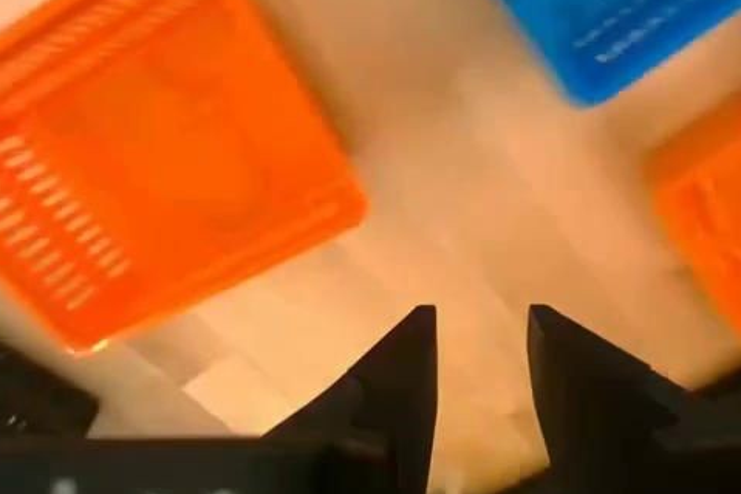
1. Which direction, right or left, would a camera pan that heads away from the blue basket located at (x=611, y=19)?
left
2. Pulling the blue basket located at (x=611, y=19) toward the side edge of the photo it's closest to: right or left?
right
